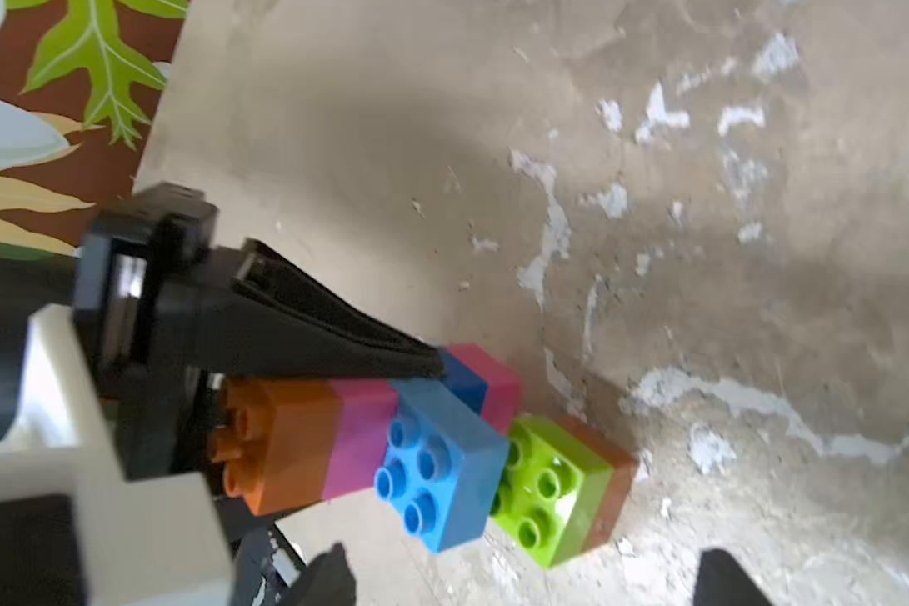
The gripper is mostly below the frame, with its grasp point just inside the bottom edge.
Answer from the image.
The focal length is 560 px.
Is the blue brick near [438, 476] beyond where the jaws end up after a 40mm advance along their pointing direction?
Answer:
Yep.
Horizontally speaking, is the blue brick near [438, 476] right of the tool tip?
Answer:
Nope.
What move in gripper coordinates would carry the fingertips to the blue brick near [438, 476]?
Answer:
Left by 23mm, down by 33mm and forward by 54mm.
